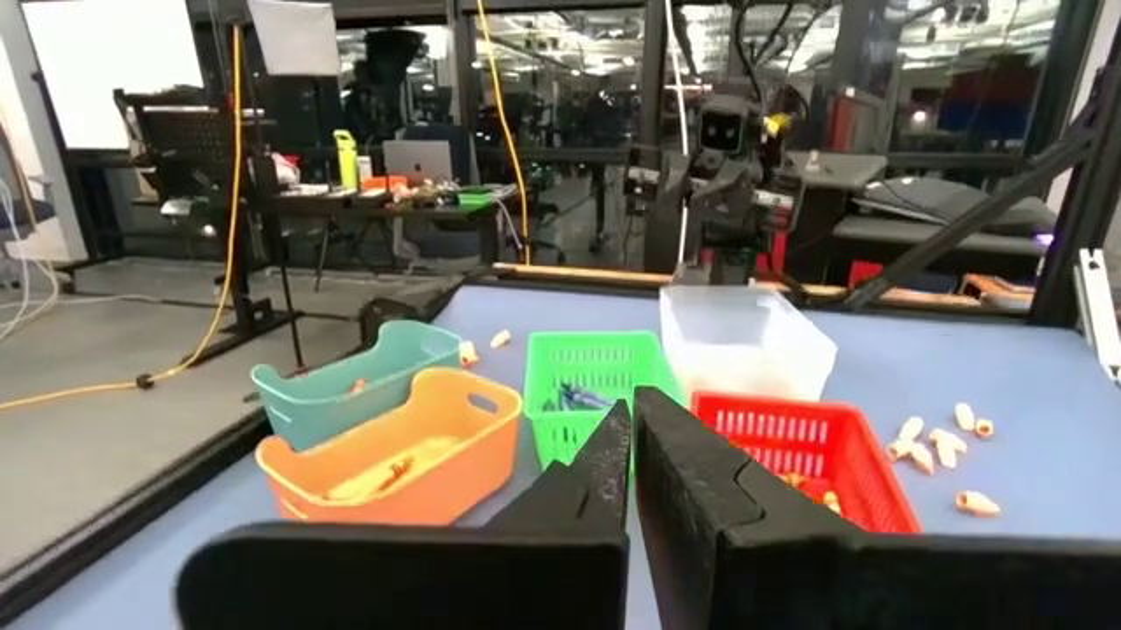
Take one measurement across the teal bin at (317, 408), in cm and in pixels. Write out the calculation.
Real size: about 16.1 cm
Edges: (267, 412), (458, 348)
Apparent size = sqrt((458 - 267)^2 + (412 - 348)^2) = 201 px
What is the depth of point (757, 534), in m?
0.057
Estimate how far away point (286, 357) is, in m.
2.656
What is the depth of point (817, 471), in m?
0.394
